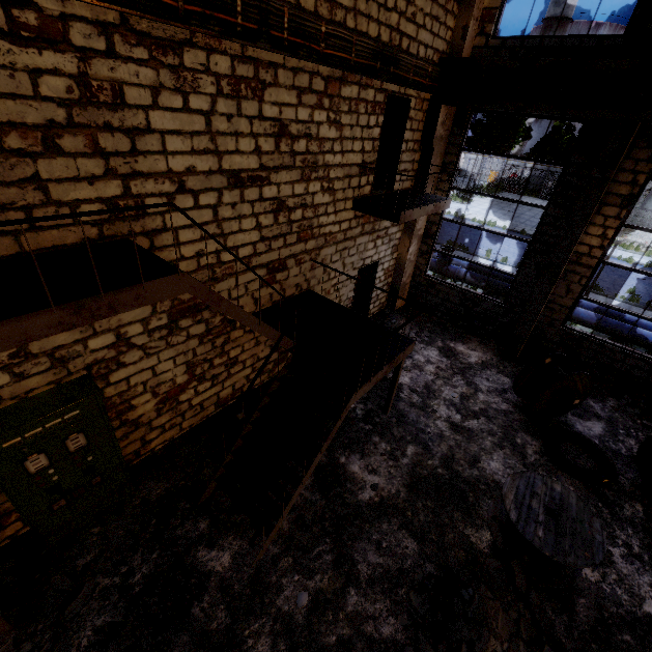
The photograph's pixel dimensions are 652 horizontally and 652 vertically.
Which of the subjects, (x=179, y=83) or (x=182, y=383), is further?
(x=182, y=383)

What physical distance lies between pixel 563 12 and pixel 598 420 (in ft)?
331

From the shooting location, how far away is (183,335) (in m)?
6.04

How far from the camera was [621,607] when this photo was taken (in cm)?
520

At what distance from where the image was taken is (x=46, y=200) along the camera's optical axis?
3.79m

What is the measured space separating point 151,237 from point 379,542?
20.0 feet

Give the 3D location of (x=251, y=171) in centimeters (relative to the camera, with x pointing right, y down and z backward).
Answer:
(-128, -265, -570)

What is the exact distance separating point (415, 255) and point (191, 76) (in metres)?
8.97

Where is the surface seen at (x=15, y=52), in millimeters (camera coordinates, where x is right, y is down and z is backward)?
(-2958, -2602, -3171)

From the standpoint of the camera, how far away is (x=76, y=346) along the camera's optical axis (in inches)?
185

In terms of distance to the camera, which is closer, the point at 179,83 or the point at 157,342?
the point at 179,83

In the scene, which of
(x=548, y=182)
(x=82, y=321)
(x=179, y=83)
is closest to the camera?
(x=82, y=321)

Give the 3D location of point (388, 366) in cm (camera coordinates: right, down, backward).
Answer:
(117, 76, -623)

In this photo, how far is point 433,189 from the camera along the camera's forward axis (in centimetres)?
1071

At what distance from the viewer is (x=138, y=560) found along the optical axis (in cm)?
508

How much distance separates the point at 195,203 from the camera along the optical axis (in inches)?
203

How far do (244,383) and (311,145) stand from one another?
5.39 meters

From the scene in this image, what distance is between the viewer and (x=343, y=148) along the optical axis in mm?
7241

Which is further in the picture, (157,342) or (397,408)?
(397,408)

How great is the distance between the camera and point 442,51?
28.1 ft

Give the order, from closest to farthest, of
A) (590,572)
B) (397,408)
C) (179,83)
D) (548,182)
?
(179,83) → (590,572) → (397,408) → (548,182)

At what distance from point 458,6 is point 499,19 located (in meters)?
1.07

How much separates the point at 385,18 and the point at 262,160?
402cm
